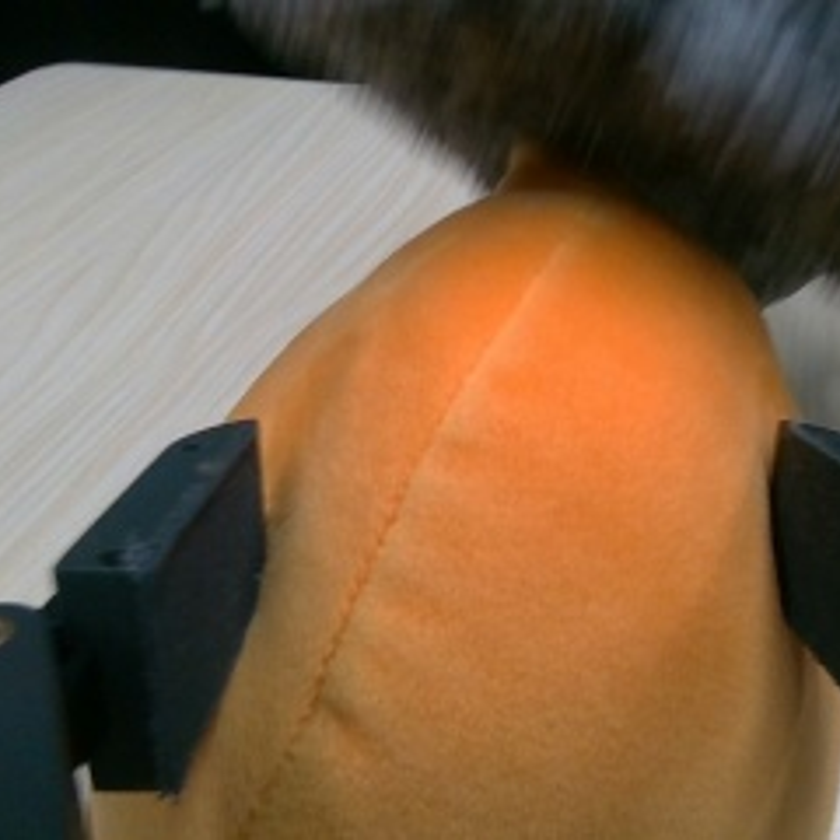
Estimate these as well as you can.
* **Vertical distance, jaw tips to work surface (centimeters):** 8.9
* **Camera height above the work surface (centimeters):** 17.4
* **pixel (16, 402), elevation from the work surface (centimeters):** 0.0
